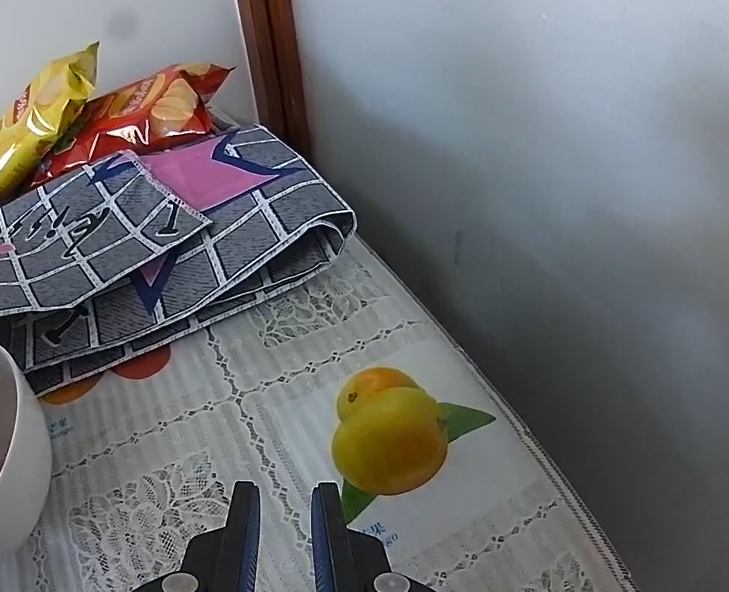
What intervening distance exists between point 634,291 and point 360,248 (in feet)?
0.59

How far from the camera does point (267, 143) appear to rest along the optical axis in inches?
12.39

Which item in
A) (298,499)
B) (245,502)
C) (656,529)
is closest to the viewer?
(245,502)

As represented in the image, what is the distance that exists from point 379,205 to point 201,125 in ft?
0.74

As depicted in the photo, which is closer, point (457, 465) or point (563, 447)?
point (457, 465)

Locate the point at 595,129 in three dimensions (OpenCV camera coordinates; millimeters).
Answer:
(142, -106, 243)

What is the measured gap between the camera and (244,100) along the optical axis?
570mm

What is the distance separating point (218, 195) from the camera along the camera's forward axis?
0.28m

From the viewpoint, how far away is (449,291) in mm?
452

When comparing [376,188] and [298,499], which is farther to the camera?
[376,188]

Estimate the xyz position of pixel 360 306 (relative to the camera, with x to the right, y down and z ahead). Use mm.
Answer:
(-2, 6, 257)

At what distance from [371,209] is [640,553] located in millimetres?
442

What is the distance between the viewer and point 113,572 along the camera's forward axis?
14.4 cm

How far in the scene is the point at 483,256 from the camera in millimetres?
389

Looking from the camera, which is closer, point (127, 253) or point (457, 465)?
point (457, 465)

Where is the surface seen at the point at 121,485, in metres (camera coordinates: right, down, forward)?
(-0.110, 0.084, 0.175)

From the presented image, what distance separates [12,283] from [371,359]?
0.694 ft

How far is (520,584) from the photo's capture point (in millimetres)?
152

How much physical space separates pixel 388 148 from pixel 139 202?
25.6 centimetres

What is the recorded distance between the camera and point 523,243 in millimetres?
342

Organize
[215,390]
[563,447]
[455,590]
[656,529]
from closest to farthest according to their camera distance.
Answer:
[455,590], [215,390], [656,529], [563,447]

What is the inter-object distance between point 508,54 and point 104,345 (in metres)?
0.31

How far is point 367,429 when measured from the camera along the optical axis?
0.659 ft
